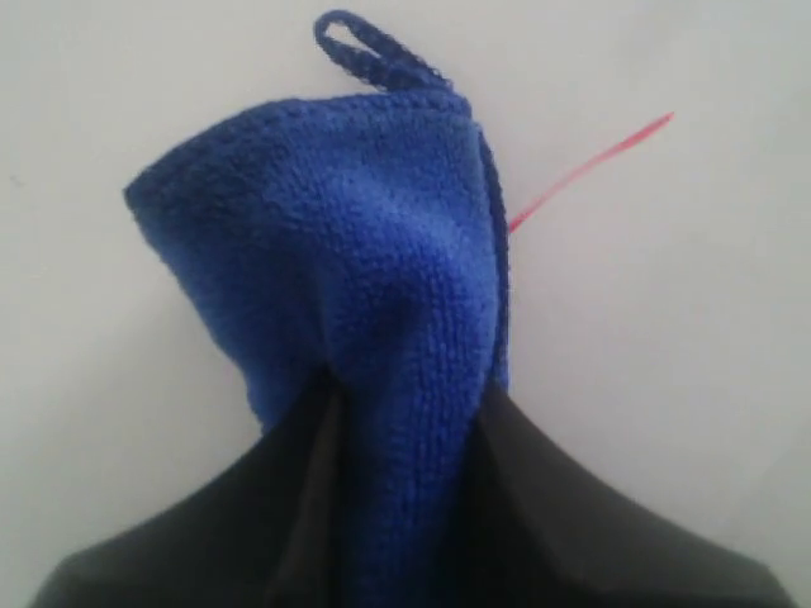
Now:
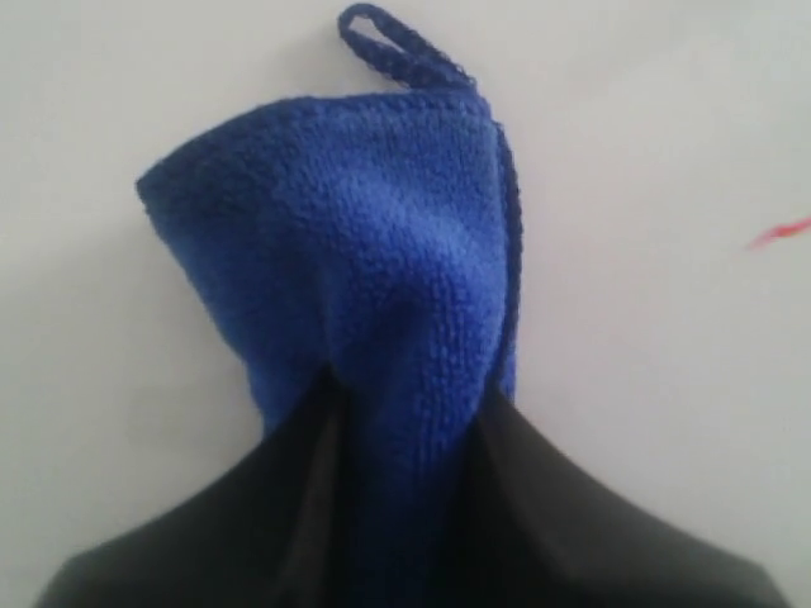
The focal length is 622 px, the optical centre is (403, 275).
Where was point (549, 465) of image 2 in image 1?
on the gripper
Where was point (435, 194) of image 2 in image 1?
moved
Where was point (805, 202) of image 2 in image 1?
hidden
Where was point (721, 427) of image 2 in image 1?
hidden
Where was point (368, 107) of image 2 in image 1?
moved
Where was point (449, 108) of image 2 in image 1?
moved
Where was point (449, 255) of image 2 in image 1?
moved
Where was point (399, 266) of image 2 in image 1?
moved
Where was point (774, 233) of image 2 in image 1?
hidden
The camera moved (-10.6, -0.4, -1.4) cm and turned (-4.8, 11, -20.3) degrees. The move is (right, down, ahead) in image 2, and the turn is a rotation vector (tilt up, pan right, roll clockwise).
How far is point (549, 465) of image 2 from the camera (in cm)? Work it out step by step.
Match in image 1: it moves with the camera, so can't triangulate
Depth ≈ 8.3 cm
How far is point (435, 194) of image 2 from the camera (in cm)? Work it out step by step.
Match in image 1: it moved, so can't triangulate
Depth ≈ 10.5 cm
